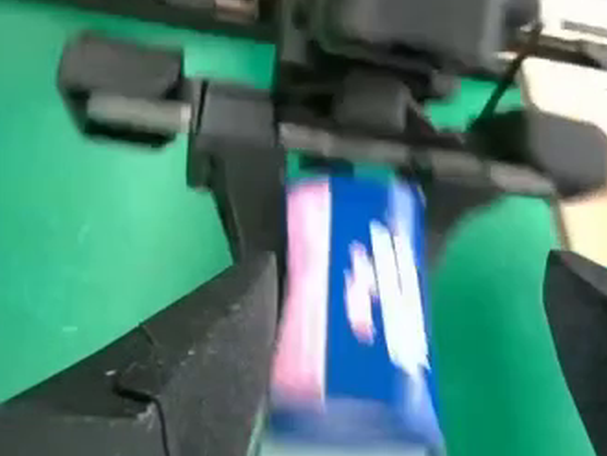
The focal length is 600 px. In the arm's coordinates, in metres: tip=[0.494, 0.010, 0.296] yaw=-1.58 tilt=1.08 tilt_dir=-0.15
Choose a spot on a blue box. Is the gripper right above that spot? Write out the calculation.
Blue box: at (349, 455)
Where the gripper would land: (381, 353)
Offset right in the picture: about -0.002 m
Offset up in the picture: about -0.016 m
Picture right, in the arm's axes = (cos(yaw), sin(yaw)) = (cos(-1.58), sin(-1.58)) = (-0.009, -1.000)
Picture up, in the arm's axes = (-sin(yaw), cos(yaw)) = (1.000, -0.009)
Move = offset right * picture right + offset up * picture up = -0.002 * (-0.009, -1.000) + (-0.016) * (1.000, -0.009) = (-0.016, 0.002) m
New position = tip + move = (0.494, 0.010) + (-0.016, 0.002) = (0.478, 0.012) m
Length of the move = sqrt((-0.016)^2 + 0.002^2) = 0.016 m
Lined up (within 0.02 m)? 0.016 < 0.02, so yes
